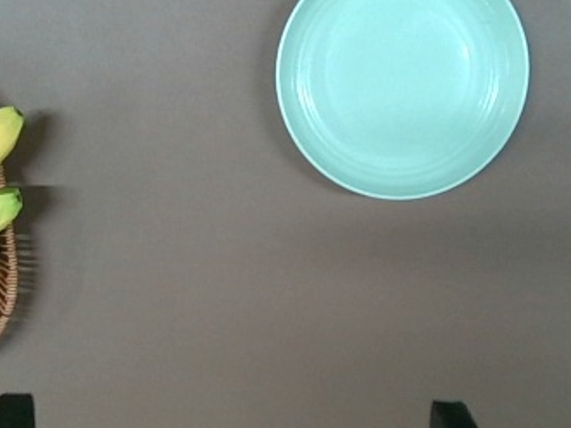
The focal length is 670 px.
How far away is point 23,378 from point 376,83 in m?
0.407

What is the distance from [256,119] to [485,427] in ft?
1.143

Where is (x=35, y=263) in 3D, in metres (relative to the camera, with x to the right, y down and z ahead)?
(-0.218, 0.042, 0.580)

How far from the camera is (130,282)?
585mm

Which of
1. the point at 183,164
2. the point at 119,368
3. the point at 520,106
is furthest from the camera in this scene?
the point at 119,368

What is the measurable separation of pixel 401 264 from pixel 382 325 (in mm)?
57

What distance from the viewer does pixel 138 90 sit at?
547 millimetres

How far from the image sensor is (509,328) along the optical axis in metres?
0.598

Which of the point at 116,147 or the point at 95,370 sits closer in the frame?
the point at 116,147

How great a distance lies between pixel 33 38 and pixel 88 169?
0.380 feet

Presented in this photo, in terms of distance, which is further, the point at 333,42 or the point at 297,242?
the point at 297,242

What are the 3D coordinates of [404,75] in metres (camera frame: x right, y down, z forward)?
(0.097, -0.114, 0.543)

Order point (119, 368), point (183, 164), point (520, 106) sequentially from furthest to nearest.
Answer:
1. point (119, 368)
2. point (183, 164)
3. point (520, 106)

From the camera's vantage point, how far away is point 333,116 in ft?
1.802

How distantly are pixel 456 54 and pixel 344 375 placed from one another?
29.5 cm

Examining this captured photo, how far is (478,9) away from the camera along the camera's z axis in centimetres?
52.4

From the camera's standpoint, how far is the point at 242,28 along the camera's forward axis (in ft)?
1.762

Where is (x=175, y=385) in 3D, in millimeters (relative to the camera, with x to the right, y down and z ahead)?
(-100, 154, 607)

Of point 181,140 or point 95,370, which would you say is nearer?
point 181,140

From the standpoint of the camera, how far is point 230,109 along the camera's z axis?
0.552 meters

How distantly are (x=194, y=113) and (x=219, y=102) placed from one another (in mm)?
23

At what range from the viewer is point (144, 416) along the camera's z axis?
614 millimetres

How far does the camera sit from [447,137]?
1.812 ft
